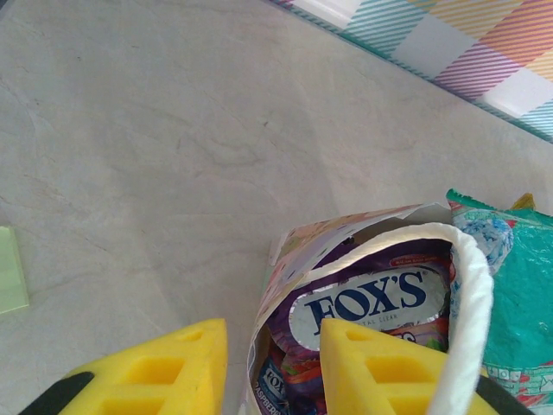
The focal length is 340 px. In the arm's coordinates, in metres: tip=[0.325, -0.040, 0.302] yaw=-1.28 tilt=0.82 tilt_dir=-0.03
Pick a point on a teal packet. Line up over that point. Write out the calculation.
Teal packet: pixel (513, 238)
Going straight down, the gripper lands at: (183, 323)
Offset right in the image ≈ 0.106 m
Offset up in the image ≈ 0.035 m
Image right, in the arm's axes = (cos(yaw), sin(yaw)) = (cos(-1.28), sin(-1.28)) = (0.287, -0.958)
Image up, in the arm's axes = (-sin(yaw), cos(yaw)) = (0.958, 0.287)
Move = offset right × image right + offset up × image up = 0.106 × (0.287, -0.958) + 0.035 × (0.958, 0.287) = (0.064, -0.092) m
Goal = tip + move = (0.325, -0.040) + (0.064, -0.092) = (0.389, -0.132) m
Length of the move = √(0.064² + (-0.092)²) = 0.112 m
Lined up already (within 0.02 m)? 0.112 ≥ 0.02, so no
